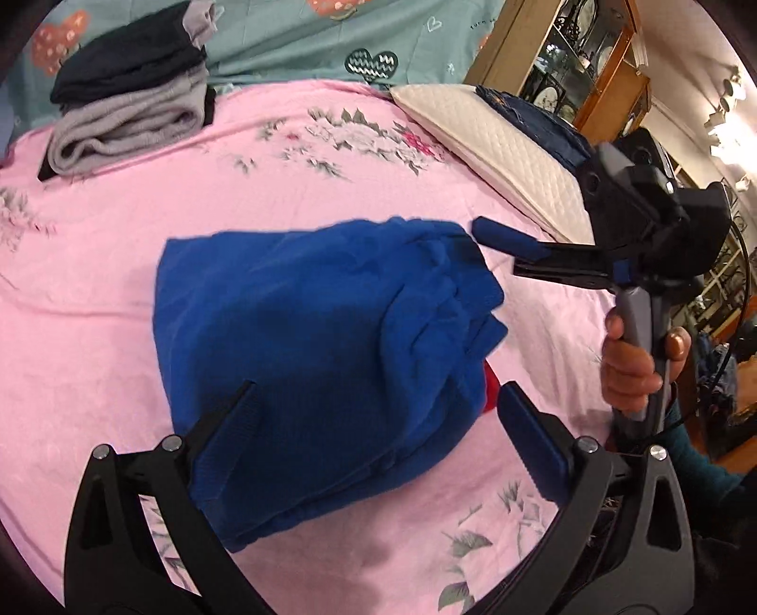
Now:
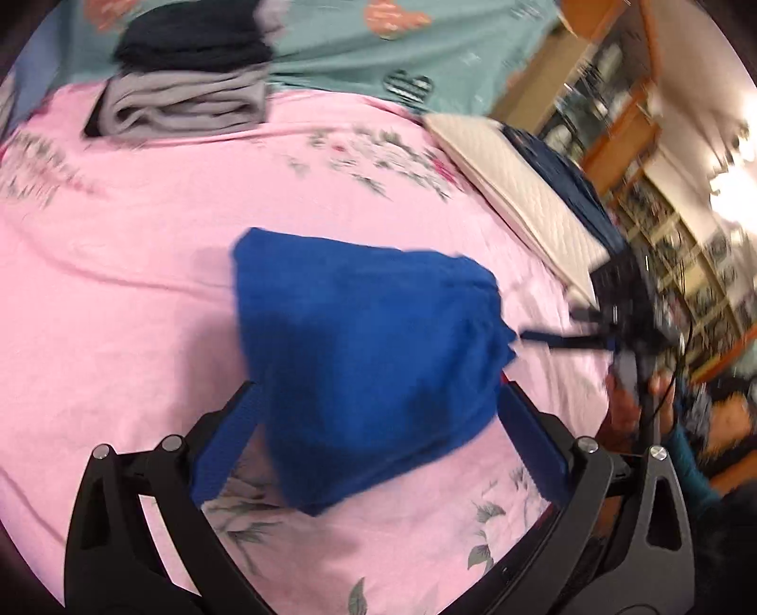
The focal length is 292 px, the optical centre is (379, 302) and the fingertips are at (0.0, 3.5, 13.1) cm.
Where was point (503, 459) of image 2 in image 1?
[489, 477]
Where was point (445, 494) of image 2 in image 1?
[410, 526]
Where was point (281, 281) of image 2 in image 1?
[204, 286]
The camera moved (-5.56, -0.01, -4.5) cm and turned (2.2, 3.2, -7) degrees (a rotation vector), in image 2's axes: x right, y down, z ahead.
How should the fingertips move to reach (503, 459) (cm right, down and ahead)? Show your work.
In image 1: (489, 477)
Lens distortion: too large to triangulate
Estimated depth ~ 21.4 cm
Right of the camera ~ 11.0 cm
Down from the camera ~ 13.9 cm
From the fingertips = (right, down, depth) - fingertips = (11.0, 13.9, 21.4) - (0.0, 3.5, 13.1) = (11.0, 10.4, 8.3) cm
Between the fingers? no
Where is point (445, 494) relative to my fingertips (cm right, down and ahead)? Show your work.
In image 1: (410, 526)
Lens distortion: too large to triangulate
Estimated depth ~ 17.7 cm
Right of the camera ~ 4.9 cm
Down from the camera ~ 14.1 cm
From the fingertips = (right, down, depth) - fingertips = (4.9, 14.1, 17.7) - (0.0, 3.5, 13.1) = (4.9, 10.6, 4.6) cm
Between the fingers? no
